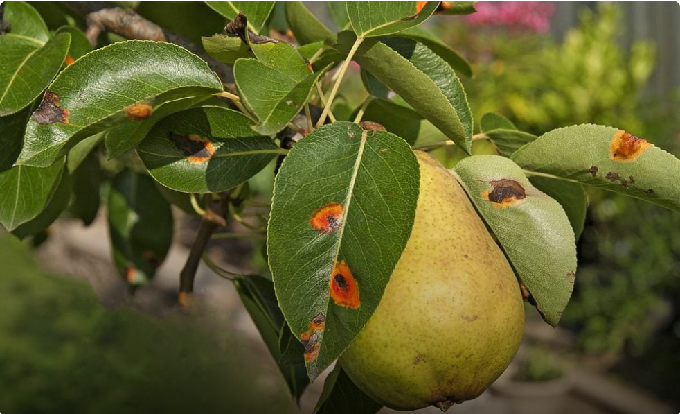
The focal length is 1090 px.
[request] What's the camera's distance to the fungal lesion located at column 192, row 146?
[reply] 16.3 inches
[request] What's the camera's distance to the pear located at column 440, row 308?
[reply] 15.2 inches
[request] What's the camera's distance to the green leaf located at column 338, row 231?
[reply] 14.8 inches
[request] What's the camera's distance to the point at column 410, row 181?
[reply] 14.9 inches
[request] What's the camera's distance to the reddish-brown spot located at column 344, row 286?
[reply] 14.7 inches
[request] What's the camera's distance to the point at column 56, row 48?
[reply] 17.3 inches
